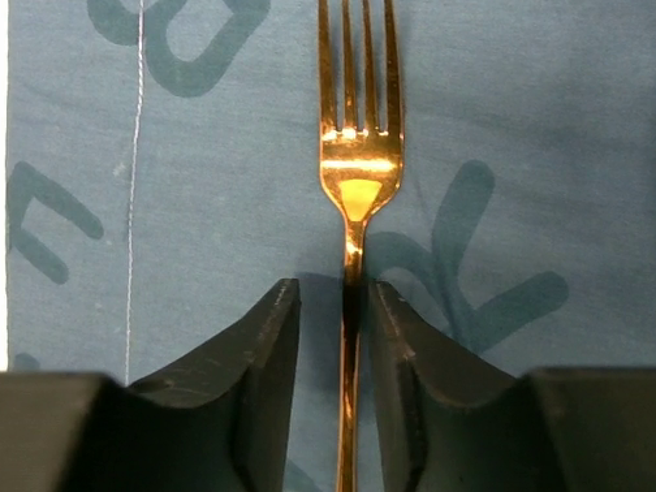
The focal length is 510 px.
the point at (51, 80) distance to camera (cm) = 16.3
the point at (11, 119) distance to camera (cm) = 17.0
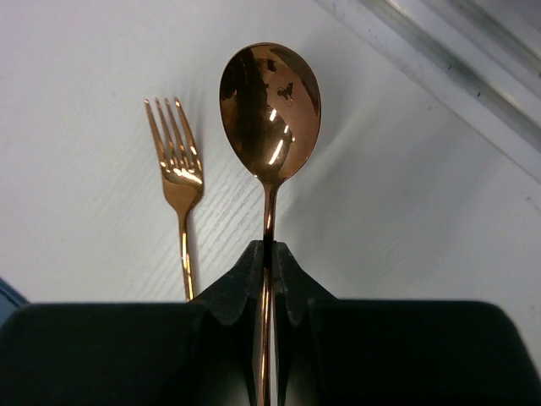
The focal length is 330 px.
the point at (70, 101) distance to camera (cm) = 18.9
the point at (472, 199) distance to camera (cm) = 16.5
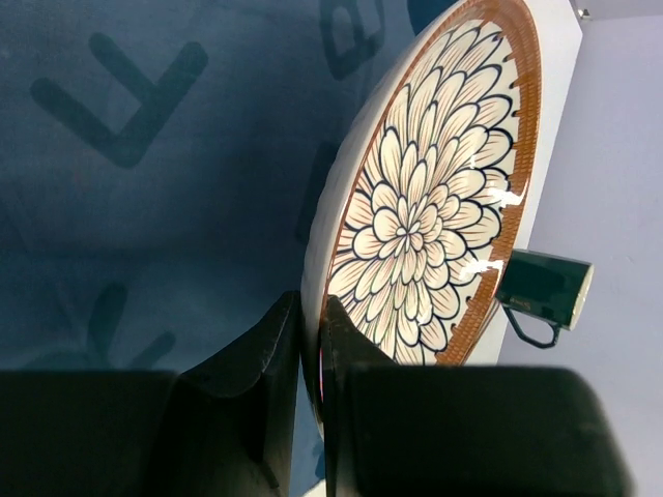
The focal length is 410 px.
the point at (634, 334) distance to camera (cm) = 65.0
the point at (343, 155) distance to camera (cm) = 11.7
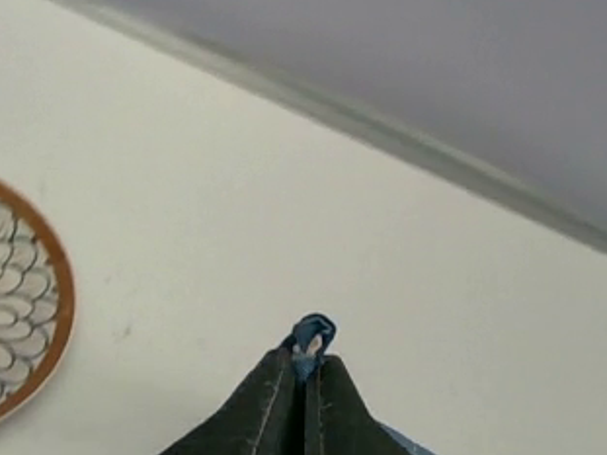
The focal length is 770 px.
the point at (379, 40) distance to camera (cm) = 72.9
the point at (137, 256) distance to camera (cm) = 61.4
